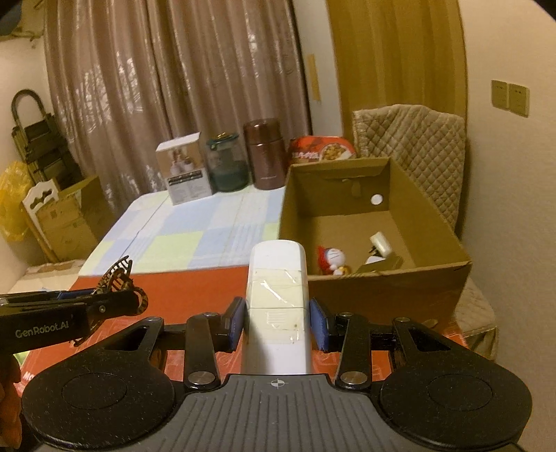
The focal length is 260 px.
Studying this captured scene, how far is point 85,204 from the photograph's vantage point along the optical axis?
1060mm

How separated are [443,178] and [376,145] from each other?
0.278 metres

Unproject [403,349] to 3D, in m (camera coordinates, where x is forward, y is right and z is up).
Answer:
(0.066, 0.038, -0.032)

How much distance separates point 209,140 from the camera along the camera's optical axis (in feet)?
2.356

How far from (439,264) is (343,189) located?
27.7 cm

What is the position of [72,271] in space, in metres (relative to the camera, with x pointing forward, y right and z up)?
(1.026, -1.037, -0.154)

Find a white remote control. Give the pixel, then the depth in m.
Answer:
(278, 289), 0.145 m

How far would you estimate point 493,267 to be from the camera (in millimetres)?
694

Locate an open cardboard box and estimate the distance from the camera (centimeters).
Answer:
[379, 296], 24.7 centimeters

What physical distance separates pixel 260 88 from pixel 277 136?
890 millimetres

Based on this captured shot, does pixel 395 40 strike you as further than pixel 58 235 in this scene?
No

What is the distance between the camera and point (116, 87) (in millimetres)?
1283

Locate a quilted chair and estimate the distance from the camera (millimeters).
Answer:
[410,146], 711 millimeters

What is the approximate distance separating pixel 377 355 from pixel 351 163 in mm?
364

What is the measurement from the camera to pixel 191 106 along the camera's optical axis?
1.383 metres

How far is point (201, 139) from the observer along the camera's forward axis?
722 millimetres

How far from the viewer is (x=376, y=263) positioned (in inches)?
14.20

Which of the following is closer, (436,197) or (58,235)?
(436,197)

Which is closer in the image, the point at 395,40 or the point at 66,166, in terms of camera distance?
the point at 395,40

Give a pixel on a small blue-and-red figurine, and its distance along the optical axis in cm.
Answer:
(332, 259), 39.4 cm

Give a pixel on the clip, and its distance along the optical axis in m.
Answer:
[118,282], 0.185 m

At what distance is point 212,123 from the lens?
150.9cm
